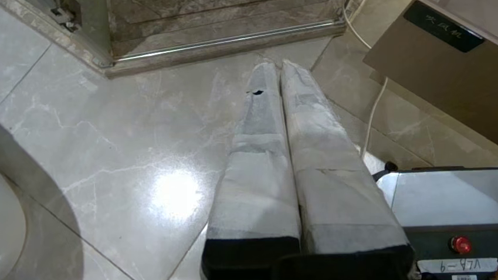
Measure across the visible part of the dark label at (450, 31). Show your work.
True size ≈ 9.9 cm
Opposite edges: (408, 7), (475, 46)
Apparent size = √((475 − 408)² + (46 − 7)²) = 78 px
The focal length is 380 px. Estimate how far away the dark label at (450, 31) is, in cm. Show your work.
Distance from the camera = focal length × true size / apparent size = 380 × 9.9 / 78 = 48.2 cm
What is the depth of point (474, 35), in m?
0.474
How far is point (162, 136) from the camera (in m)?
0.910
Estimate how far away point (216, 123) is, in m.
0.916
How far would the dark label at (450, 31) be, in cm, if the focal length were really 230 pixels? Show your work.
Distance from the camera = focal length × true size / apparent size = 230 × 9.9 / 78 = 29.2 cm
